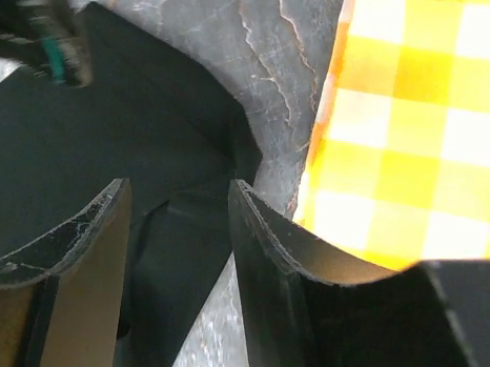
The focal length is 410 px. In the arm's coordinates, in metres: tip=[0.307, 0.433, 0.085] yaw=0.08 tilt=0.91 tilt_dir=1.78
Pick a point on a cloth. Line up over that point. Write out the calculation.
Cloth: pixel (412, 177)
Where the gripper would land: (202, 177)
Gap right in the image ≈ 0.101 m
Gap up in the image ≈ 0.001 m
Image right, in the arm's axes = (cos(yaw), sin(yaw)) = (cos(0.08), sin(0.08)) = (0.997, 0.080)
Image up, in the arm's axes = (-sin(yaw), cos(yaw)) = (-0.080, 0.997)
Move = gap right · image right + gap up · image up = 0.101 · (0.997, 0.080) + 0.001 · (-0.080, 0.997) = (0.101, 0.009) m
New position = tip + move = (0.307, 0.433) + (0.101, 0.009) = (0.408, 0.442) m
Length of the move = √(0.101² + 0.009²) = 0.101 m
Lined up already (within 0.02 m)? 0.101 ≥ 0.02, so no
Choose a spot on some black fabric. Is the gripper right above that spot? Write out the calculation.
Black fabric: pixel (156, 122)
Where the gripper would land: (202, 177)
Gap right in the image ≈ -0.024 m
Gap up in the image ≈ 0.030 m
Image right, in the arm's axes = (cos(yaw), sin(yaw)) = (cos(0.08), sin(0.08)) = (0.997, 0.080)
Image up, in the arm's axes = (-sin(yaw), cos(yaw)) = (-0.080, 0.997)
Move = gap right · image right + gap up · image up = -0.024 · (0.997, 0.080) + 0.030 · (-0.080, 0.997) = (-0.026, 0.028) m
New position = tip + move = (0.307, 0.433) + (-0.026, 0.028) = (0.281, 0.461) m
Length of the move = √((-0.026)² + 0.028²) = 0.038 m
Lined up (within 0.02 m)? 0.038 ≥ 0.02, so no
